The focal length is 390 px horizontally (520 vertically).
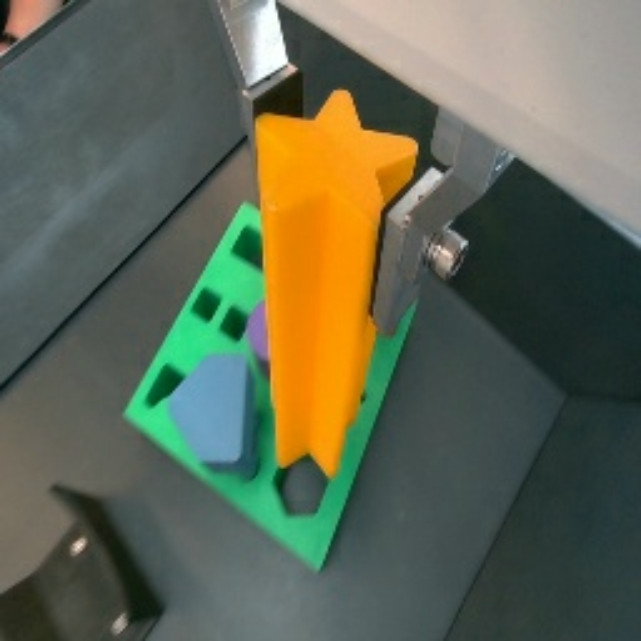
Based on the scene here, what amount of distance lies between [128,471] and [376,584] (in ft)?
0.916

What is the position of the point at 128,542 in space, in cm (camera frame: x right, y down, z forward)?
(-19.3, 17.4, 40.5)

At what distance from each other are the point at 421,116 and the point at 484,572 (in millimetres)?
351

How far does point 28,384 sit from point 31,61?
28.6cm

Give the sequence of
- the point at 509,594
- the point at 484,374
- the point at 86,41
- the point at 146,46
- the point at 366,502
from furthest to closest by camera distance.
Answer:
the point at 146,46
the point at 86,41
the point at 484,374
the point at 366,502
the point at 509,594

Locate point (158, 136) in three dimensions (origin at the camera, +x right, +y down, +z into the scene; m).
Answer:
(-0.208, -0.186, 0.523)

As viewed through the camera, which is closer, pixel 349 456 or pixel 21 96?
pixel 349 456

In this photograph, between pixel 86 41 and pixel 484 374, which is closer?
pixel 484 374

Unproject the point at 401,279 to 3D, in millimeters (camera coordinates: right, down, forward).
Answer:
(28, -10, 124)

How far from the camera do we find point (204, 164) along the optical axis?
55.3 cm

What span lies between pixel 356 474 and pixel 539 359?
22.9 centimetres

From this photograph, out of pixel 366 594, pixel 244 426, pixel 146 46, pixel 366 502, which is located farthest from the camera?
pixel 146 46

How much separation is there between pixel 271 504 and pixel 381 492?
0.121 meters

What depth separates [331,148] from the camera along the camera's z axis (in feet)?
0.450

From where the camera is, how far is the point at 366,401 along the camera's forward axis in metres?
0.392

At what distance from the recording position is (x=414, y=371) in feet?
1.485

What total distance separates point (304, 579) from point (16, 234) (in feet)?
1.451

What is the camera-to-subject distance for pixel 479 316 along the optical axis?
471 mm

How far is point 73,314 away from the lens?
497 mm

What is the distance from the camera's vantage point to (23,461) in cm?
43.8

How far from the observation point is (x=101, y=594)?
0.384m

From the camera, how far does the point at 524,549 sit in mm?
362

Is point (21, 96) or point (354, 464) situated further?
point (21, 96)
